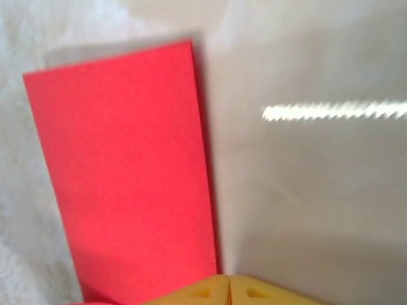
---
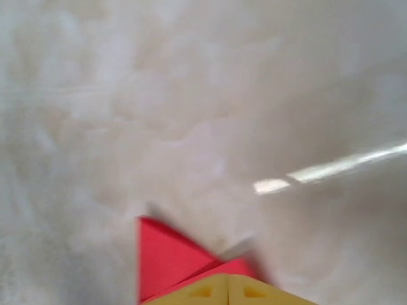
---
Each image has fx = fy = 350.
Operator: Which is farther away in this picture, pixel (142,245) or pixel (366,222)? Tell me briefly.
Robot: Pixel (142,245) is more distant.
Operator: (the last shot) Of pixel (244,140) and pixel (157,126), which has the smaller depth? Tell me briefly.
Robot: Pixel (244,140) is closest.
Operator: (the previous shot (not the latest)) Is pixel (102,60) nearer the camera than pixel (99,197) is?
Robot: Yes.
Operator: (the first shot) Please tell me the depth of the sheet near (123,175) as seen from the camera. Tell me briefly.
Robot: Its depth is about 4.6 inches.
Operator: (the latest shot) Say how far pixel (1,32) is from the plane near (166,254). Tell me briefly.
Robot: Roughly 8.1 inches.
